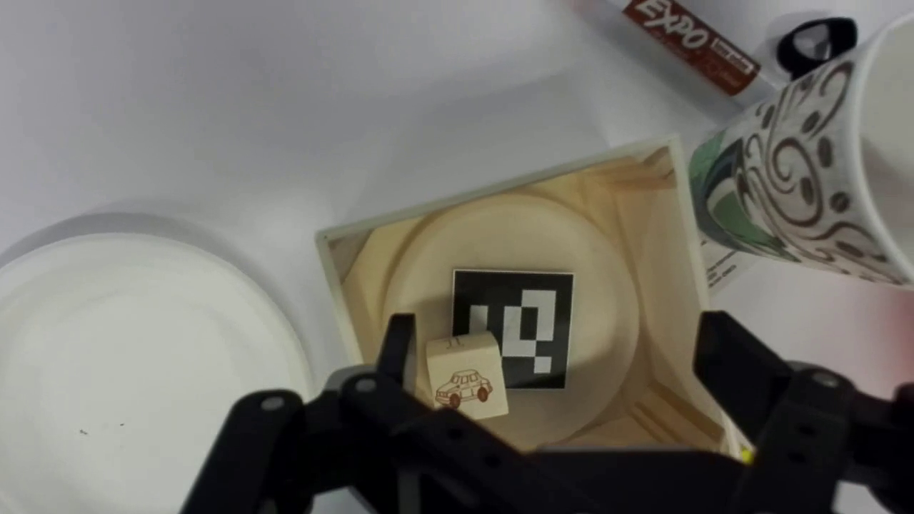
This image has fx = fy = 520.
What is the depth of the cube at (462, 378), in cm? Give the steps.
Real span ≈ 2.9 cm
Edges: (429, 383), (502, 372)
Span in the image = √((502 - 429)² + (383 - 372)²) = 74 px
Distance = focal length × real span / span in the image = 520 × 2.9 / 74 = 20.4 cm
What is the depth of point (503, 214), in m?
0.228
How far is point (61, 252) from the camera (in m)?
0.210
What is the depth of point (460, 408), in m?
0.207
